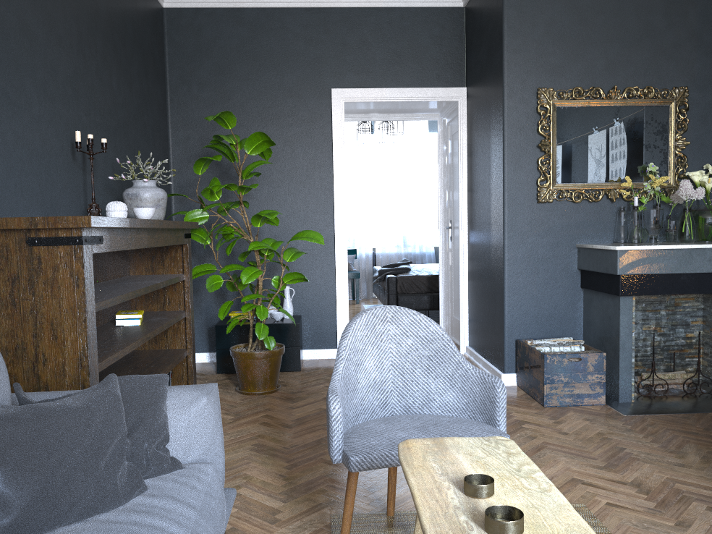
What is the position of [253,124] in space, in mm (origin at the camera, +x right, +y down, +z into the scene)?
(-857, -1195, 5389)

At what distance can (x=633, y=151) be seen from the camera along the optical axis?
173 inches

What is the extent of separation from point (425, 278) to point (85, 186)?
460 cm

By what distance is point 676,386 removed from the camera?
164 inches

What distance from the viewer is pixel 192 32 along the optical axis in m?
5.32

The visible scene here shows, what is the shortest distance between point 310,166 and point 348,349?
11.1ft

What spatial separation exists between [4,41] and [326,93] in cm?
309

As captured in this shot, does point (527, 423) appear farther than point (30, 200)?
Yes

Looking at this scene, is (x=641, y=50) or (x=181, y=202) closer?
(x=641, y=50)

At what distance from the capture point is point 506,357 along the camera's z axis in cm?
445

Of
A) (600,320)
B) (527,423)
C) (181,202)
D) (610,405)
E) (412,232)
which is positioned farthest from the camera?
(412,232)

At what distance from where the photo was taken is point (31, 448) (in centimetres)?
146

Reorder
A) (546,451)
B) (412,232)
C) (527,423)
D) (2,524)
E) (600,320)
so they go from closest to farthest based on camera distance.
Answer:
1. (2,524)
2. (546,451)
3. (527,423)
4. (600,320)
5. (412,232)

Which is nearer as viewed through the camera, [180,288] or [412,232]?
[180,288]

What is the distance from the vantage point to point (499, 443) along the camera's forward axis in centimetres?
165

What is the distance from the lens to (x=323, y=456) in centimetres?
313

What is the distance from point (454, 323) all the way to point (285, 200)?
2.09 metres

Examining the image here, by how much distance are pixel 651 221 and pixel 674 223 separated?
153 mm

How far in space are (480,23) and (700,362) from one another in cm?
288

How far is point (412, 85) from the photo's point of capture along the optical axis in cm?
544

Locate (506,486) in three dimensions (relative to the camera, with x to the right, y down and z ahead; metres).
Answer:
(0.33, 0.47, 1.37)

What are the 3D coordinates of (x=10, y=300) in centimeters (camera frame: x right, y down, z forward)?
(-120, 12, 223)

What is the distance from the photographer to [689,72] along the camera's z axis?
441cm
